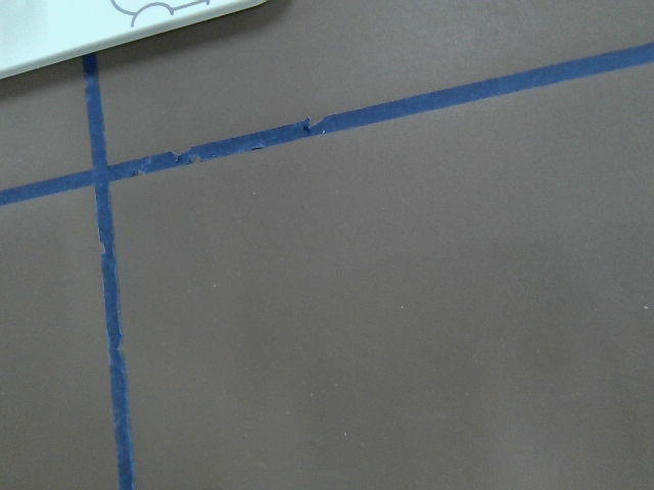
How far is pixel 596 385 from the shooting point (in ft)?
0.745

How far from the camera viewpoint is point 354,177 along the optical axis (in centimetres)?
25.9

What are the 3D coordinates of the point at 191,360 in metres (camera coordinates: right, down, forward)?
(-0.076, 0.066, 0.263)

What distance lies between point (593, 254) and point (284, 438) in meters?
0.183

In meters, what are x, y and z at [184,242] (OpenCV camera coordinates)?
(-0.083, -0.001, 0.272)

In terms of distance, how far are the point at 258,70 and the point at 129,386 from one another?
0.196 metres

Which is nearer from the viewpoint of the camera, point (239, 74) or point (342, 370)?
point (342, 370)

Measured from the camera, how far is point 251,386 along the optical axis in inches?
10.08

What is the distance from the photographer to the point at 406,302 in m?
0.247

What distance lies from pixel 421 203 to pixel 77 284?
0.676ft

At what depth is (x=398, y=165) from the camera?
0.256m

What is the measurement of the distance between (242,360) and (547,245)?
0.559 feet

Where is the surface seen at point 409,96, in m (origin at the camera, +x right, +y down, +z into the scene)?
(0.044, -0.081, 0.259)

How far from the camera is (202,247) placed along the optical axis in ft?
0.885

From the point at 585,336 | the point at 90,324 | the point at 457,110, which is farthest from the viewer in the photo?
the point at 90,324

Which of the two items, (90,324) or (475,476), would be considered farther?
(90,324)

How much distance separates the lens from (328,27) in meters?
0.272

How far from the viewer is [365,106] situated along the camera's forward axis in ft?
0.861

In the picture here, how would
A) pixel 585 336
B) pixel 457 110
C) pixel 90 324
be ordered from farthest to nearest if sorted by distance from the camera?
1. pixel 90 324
2. pixel 457 110
3. pixel 585 336

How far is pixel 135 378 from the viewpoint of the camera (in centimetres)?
26.8

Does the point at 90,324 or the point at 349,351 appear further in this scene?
the point at 90,324

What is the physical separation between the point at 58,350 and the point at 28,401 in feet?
0.116

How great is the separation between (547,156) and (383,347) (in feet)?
0.425
